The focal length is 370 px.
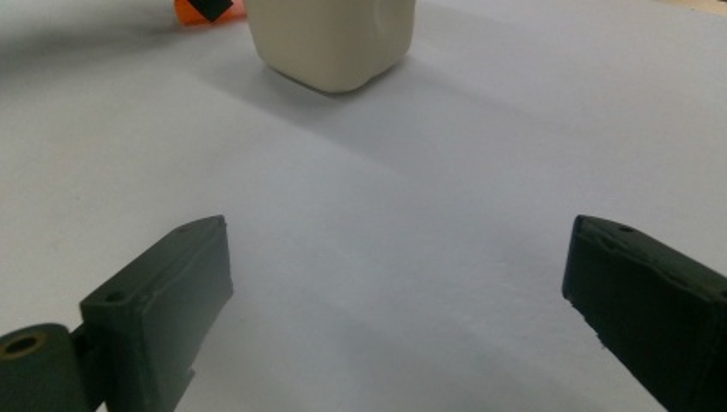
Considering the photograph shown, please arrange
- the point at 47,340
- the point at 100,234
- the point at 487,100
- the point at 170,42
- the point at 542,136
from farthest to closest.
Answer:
1. the point at 170,42
2. the point at 487,100
3. the point at 542,136
4. the point at 100,234
5. the point at 47,340

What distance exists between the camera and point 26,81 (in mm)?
234

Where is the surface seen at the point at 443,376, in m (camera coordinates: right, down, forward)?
(0.026, 0.055, 0.120)

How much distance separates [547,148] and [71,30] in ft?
1.124

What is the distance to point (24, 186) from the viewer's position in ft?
0.576

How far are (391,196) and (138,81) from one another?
0.599ft

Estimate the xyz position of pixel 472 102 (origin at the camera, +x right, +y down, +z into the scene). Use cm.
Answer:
(6.4, -6.0, 21.8)

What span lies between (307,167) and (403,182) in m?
0.047

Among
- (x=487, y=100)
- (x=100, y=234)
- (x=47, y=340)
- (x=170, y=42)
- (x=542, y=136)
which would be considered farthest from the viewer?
(x=170, y=42)

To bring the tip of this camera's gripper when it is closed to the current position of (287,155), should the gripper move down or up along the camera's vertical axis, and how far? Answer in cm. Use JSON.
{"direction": "up", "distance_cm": 3.2}

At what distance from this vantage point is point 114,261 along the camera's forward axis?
0.487 feet

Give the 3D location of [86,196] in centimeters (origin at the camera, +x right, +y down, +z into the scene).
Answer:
(-12.8, -0.4, 17.1)

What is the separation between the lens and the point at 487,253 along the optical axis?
0.494 feet

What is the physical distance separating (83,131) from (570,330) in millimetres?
251

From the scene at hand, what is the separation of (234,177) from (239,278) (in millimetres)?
56

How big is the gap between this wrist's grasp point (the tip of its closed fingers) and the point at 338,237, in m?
0.048

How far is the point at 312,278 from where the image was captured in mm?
143

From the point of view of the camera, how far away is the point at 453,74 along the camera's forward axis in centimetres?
23.7

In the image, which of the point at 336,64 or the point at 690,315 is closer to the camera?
the point at 690,315

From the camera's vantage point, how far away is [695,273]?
0.213 feet

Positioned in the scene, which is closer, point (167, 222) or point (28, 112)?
point (167, 222)

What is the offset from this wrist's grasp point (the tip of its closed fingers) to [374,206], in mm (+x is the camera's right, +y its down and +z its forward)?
(-4, -6, 54)

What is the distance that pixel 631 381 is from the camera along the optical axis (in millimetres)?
119

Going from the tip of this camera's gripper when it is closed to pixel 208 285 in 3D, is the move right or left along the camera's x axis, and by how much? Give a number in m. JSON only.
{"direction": "left", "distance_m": 0.042}

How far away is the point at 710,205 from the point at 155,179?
0.256 m

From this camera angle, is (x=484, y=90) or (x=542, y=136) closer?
(x=542, y=136)

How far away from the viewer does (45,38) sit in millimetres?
270
